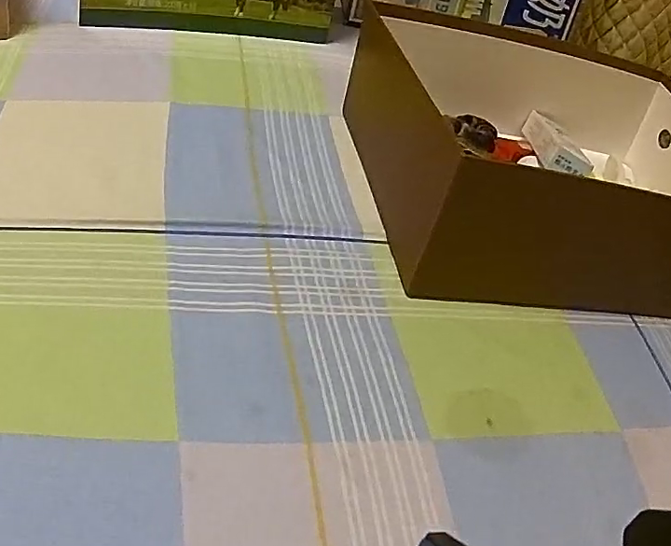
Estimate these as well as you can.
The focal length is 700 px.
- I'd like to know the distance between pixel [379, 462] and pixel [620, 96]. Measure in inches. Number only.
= 20.1
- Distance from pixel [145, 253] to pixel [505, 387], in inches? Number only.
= 10.0
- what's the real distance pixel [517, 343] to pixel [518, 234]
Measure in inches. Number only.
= 3.0
